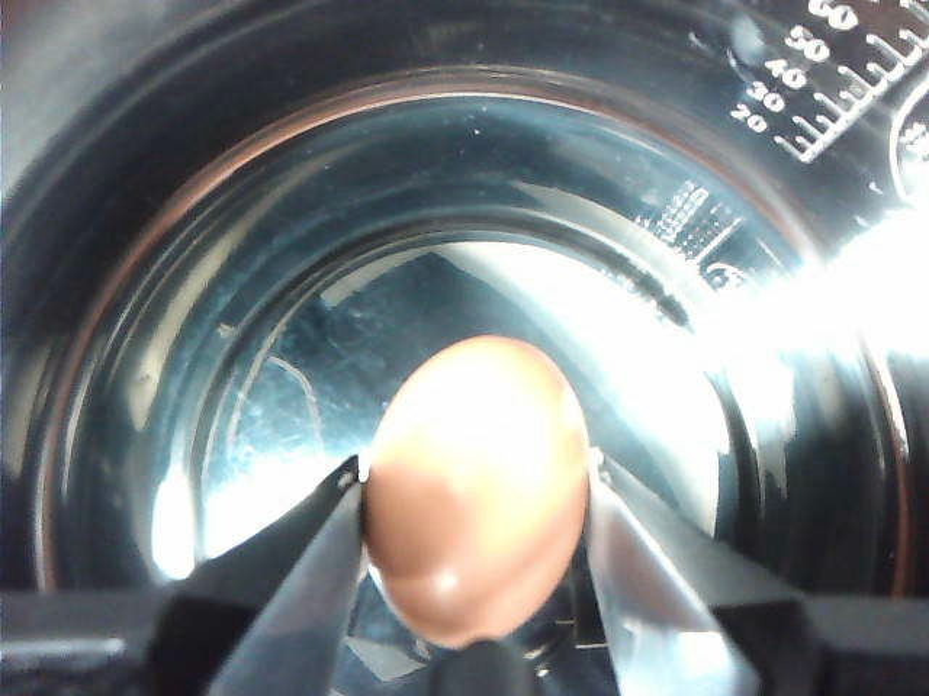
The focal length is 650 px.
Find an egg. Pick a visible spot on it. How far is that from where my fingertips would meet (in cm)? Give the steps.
Where the fingertips would meet: pixel (475, 472), depth ≈ 13.4 cm
Egg: pixel (475, 489), depth ≈ 10.7 cm
Ahead = object depth - fingertip depth = 10.7 - 13.4 = -2.7 cm
Right of the fingertips ≈ 0.0 cm
Down from the fingertips ≈ -0.2 cm
Straight-line distance = √(ahead² + right² + down²) = √((-2.7)² + 0.0² + (-0.2)²) = 2.7 cm
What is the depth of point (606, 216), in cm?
16.4
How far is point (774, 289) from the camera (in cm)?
14.4
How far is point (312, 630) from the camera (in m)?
0.106
